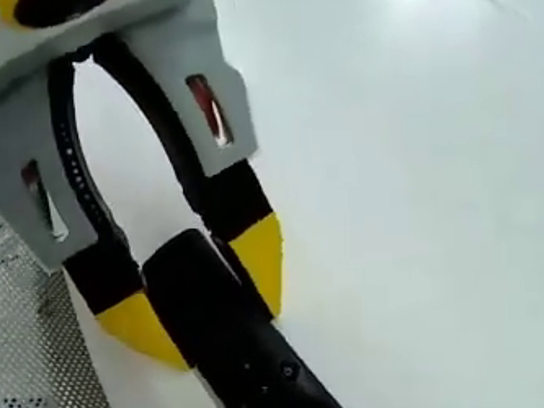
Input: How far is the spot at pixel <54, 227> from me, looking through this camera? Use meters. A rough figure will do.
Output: 0.09
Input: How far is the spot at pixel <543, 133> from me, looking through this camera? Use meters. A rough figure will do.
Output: 0.20
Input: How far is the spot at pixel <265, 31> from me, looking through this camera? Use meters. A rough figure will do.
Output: 0.30
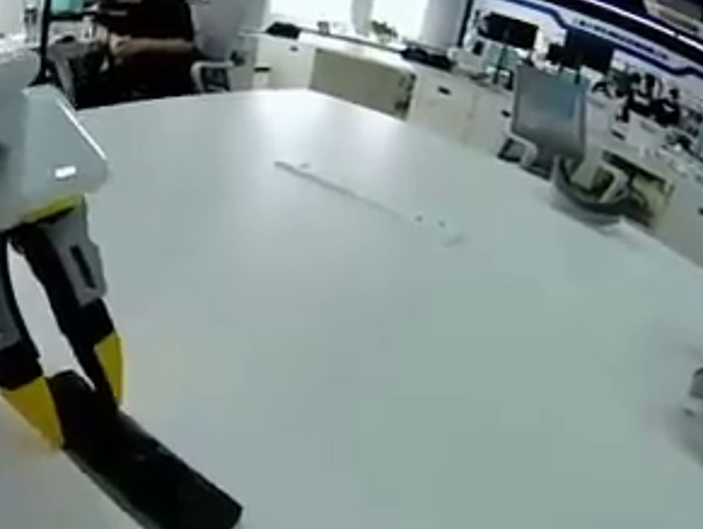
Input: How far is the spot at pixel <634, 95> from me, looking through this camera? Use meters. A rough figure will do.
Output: 4.81
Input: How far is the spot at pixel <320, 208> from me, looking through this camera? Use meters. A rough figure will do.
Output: 0.63
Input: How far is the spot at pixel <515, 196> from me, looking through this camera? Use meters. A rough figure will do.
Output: 0.90
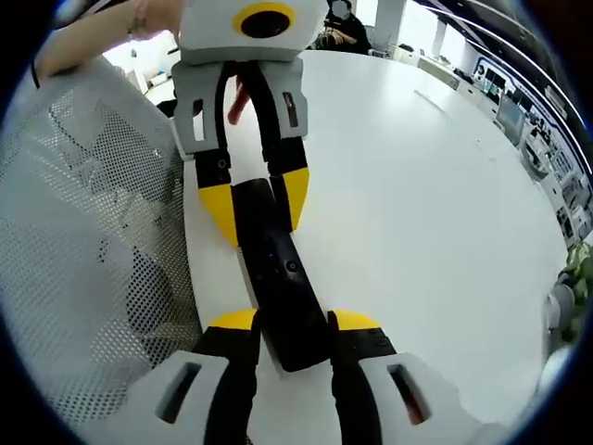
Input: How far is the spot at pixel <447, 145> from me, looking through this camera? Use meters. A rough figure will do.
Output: 0.25
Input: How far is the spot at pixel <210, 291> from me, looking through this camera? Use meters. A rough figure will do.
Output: 0.13
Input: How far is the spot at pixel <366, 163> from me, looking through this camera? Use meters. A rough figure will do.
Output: 0.21
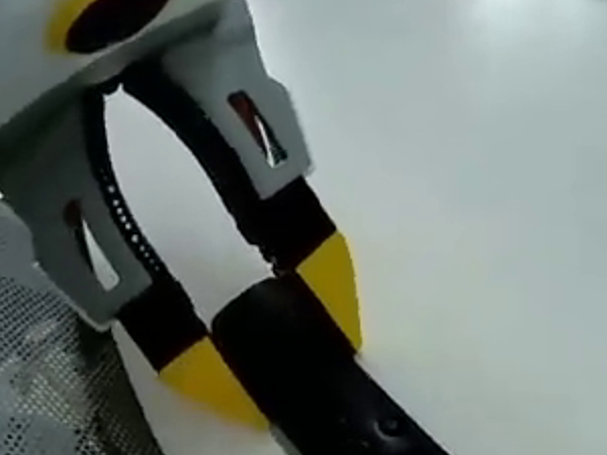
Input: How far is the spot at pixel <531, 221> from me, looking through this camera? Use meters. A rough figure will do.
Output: 0.18
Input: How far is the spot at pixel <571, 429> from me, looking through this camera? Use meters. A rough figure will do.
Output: 0.12
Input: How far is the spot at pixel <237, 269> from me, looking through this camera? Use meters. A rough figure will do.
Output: 0.21
